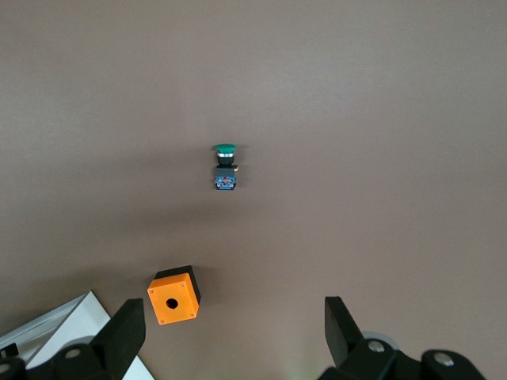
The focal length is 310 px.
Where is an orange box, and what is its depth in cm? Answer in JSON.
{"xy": [173, 290], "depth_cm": 55.4}
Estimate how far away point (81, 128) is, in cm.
53.9
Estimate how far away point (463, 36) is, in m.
0.510
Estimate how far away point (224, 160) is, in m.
0.535
